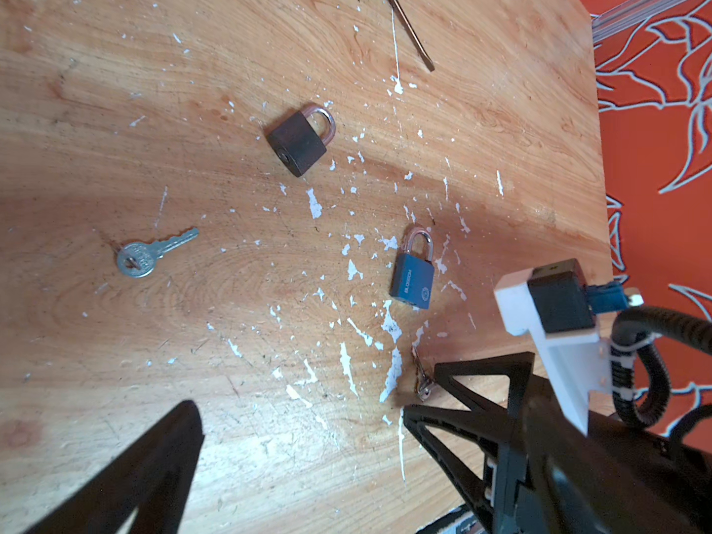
Query: In this photo, which way should my eyes move to go from the key @ (137, 257) to the dark padlock @ (298, 146), left or right?
Result: right
Query: Does a tool sliding straight from the key @ (137, 257) to the dark padlock @ (298, 146) move toward the image's left edge?
Result: no
